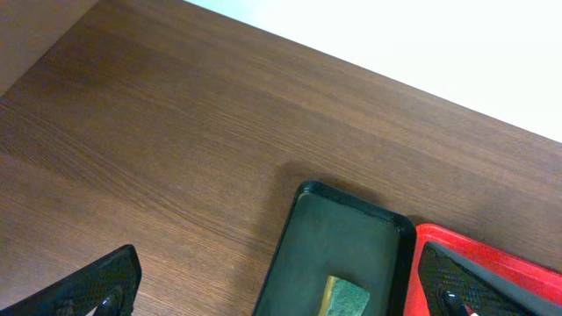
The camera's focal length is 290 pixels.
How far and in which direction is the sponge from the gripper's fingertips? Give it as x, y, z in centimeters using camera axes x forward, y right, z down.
28.7, 8.7, 15.4
